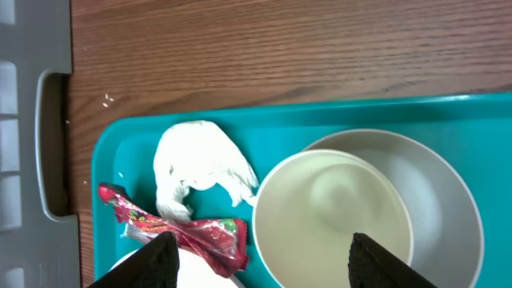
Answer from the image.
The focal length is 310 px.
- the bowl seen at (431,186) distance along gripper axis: 3.2 in
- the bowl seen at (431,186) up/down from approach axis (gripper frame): down: 1.2 in
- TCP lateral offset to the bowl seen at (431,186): right: 4.0 in
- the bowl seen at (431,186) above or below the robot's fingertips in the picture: above
